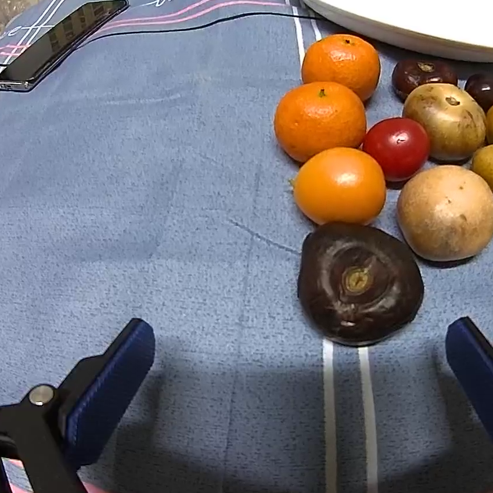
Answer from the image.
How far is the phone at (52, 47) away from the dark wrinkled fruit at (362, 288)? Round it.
34 centimeters.
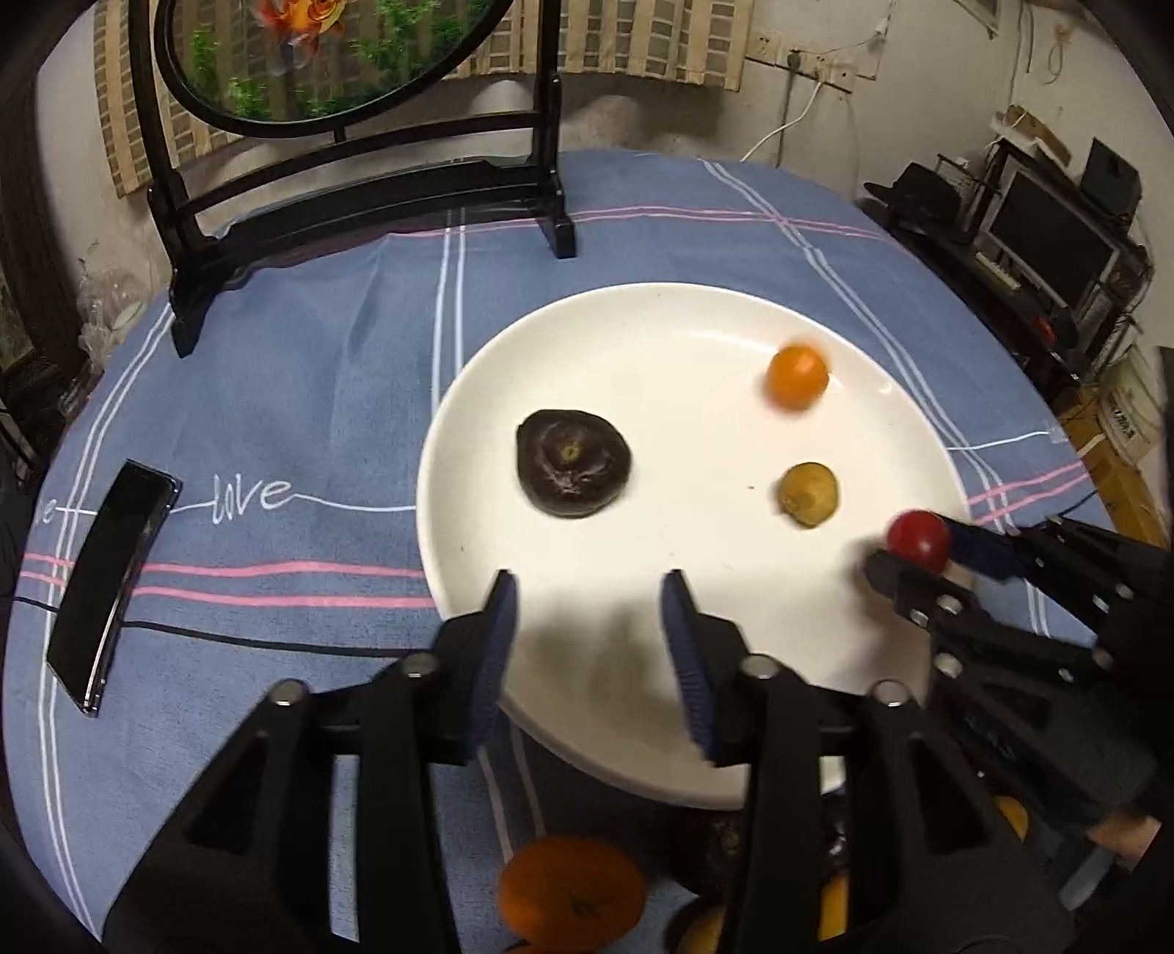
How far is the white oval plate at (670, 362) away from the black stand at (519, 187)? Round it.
23 centimeters.
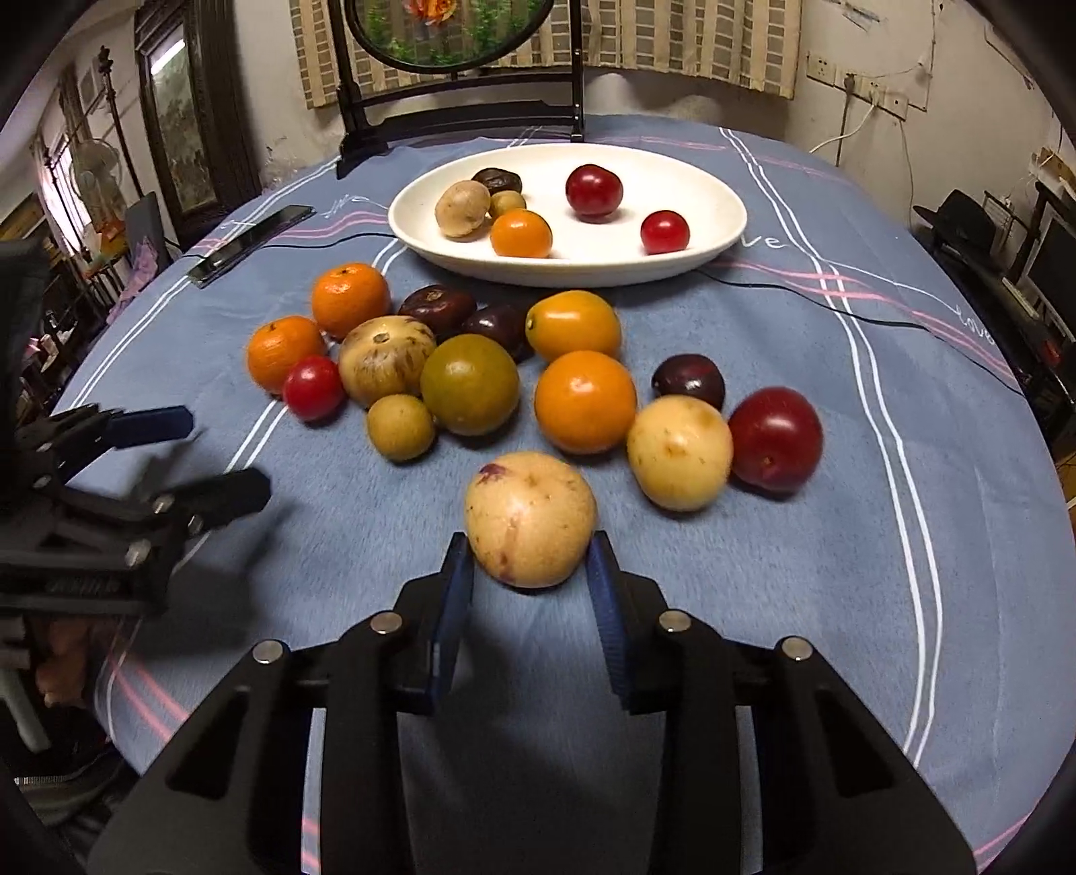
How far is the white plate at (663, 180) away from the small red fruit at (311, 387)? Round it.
32 centimeters.
